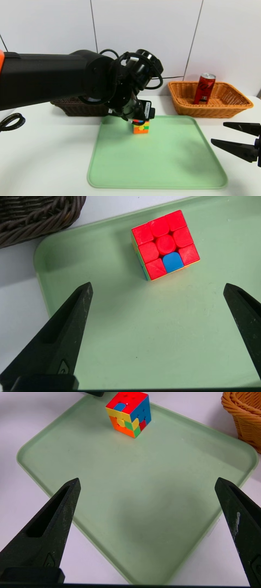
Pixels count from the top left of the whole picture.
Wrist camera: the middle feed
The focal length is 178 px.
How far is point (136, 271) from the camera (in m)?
0.234
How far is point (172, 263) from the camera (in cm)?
17.9
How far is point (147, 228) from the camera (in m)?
0.177
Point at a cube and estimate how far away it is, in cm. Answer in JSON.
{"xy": [165, 244], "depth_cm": 17.8}
